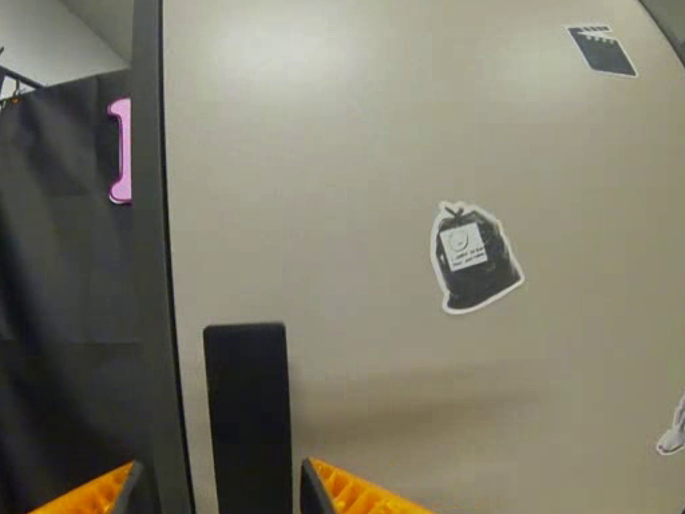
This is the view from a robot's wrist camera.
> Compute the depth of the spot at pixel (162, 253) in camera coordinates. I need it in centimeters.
17.8
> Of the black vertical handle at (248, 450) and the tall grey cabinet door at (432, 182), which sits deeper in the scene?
tall grey cabinet door
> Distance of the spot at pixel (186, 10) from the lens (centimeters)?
20.0
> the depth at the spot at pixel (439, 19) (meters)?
0.201
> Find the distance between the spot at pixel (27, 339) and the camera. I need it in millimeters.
721
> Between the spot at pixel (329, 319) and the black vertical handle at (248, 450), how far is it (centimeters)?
7.1
